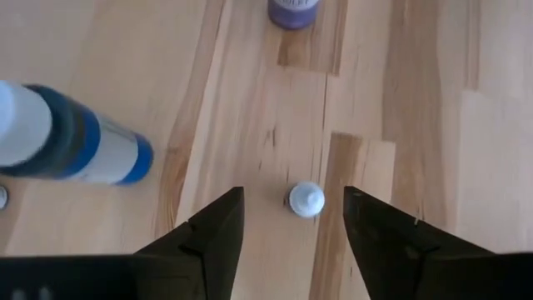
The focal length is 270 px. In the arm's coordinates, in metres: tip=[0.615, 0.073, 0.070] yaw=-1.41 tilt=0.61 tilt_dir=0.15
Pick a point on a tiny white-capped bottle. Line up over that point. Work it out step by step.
Tiny white-capped bottle: at (307, 200)
Where the gripper would land: (291, 201)
Error right in the image ≈ 0.007 m
Error up in the image ≈ 0.000 m
Image right, in the arm's axes = (cos(yaw), sin(yaw)) = (cos(-1.41), sin(-1.41)) = (0.160, -0.987)
Image up, in the arm's axes = (-sin(yaw), cos(yaw)) = (0.987, 0.160)
Move = error right · image right + error up · image up = 0.007 · (0.160, -0.987) + 0.000 · (0.987, 0.160) = (0.001, -0.007) m
New position = tip + move = (0.615, 0.073) + (0.001, -0.007) = (0.616, 0.066) m
Distance to move = √(0.001² + (-0.007)²) = 0.007 m
Already lined up (within 0.02 m)? 0.007 < 0.02, so yes
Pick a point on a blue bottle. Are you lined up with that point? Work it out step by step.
Blue bottle: at (75, 146)
Where the gripper would land: (291, 201)
Error right in the image ≈ -0.084 m
Error up in the image ≈ 0.018 m
Image right, in the arm's axes = (cos(yaw), sin(yaw)) = (cos(-1.41), sin(-1.41)) = (0.160, -0.987)
Image up, in the arm's axes = (-sin(yaw), cos(yaw)) = (0.987, 0.160)
Move = error right · image right + error up · image up = -0.084 · (0.160, -0.987) + 0.018 · (0.987, 0.160) = (0.004, 0.086) m
New position = tip + move = (0.615, 0.073) + (0.004, 0.086) = (0.619, 0.159) m
Distance to move = √(0.004² + 0.086²) = 0.086 m
Lined up (within 0.02 m)? 0.086 ≥ 0.02, so no
